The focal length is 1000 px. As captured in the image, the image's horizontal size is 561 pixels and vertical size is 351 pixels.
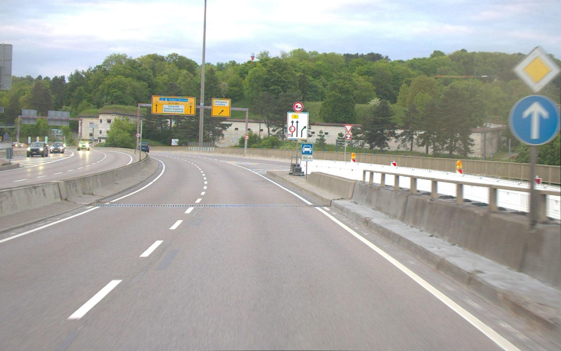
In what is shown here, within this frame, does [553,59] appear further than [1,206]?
No

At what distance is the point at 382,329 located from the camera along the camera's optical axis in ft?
29.9

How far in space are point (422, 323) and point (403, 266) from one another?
4.86 meters

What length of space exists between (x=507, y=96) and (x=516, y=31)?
753mm

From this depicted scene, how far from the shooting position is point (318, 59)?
5826cm

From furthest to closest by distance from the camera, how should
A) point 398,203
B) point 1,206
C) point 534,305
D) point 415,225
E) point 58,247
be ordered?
point 398,203, point 1,206, point 415,225, point 58,247, point 534,305

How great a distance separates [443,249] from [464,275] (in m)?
2.93

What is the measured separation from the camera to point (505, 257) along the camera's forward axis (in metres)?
13.1

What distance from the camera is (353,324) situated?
932 centimetres

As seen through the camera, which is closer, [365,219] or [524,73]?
[524,73]

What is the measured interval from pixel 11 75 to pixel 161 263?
182 ft

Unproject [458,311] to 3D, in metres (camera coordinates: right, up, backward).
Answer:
(1.84, -1.41, -10.26)

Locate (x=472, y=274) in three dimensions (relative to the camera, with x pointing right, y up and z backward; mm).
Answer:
(2333, -1225, -12075)

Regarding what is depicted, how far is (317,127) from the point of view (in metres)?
58.3

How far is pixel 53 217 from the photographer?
24.3 m

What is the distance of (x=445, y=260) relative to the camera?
541 inches

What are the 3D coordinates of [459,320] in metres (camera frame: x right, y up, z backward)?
(1.74, -1.41, -9.61)

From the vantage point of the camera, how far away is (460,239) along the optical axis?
16.1 m

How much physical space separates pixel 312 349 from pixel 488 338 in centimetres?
162

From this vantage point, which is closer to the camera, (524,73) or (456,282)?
(524,73)

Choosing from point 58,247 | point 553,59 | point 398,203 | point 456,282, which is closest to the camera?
point 553,59

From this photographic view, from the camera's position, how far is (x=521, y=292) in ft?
34.6

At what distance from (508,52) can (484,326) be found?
3.93 meters
